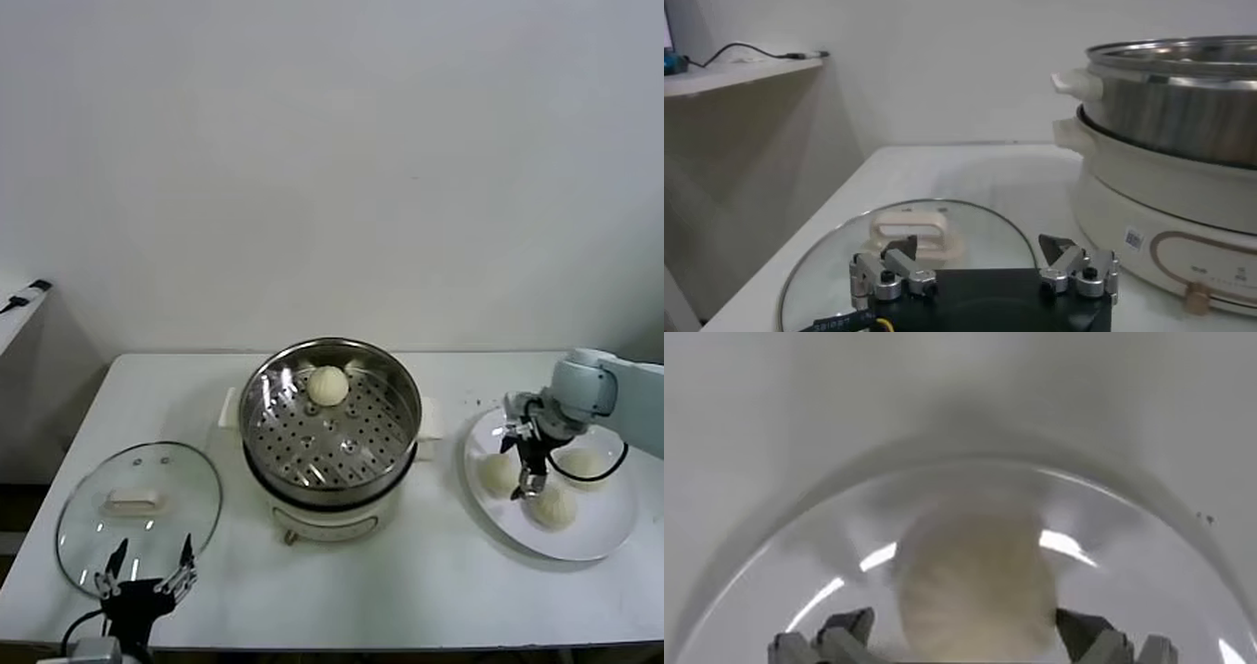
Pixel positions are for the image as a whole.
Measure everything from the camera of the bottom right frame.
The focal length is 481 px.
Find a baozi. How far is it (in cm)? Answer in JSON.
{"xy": [972, 585], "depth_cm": 24.6}
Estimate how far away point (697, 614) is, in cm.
24.1
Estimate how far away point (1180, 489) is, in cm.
26.6
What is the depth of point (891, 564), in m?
0.240
